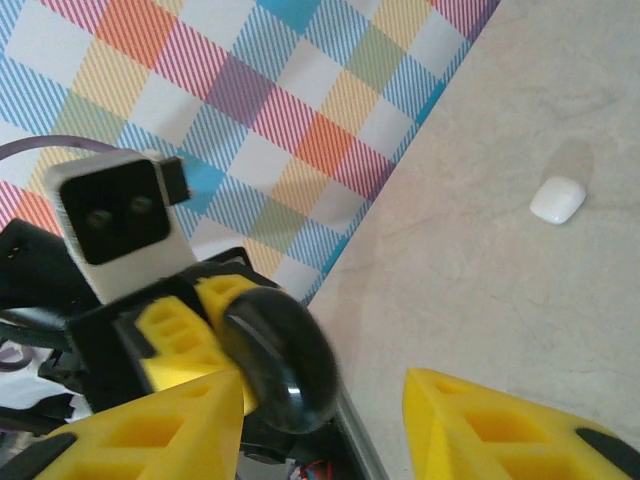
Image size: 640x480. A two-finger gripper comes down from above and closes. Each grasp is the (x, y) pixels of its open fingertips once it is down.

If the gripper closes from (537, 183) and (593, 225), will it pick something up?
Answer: Yes

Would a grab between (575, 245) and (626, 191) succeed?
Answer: No

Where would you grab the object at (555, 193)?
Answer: [[539, 230], [584, 176]]

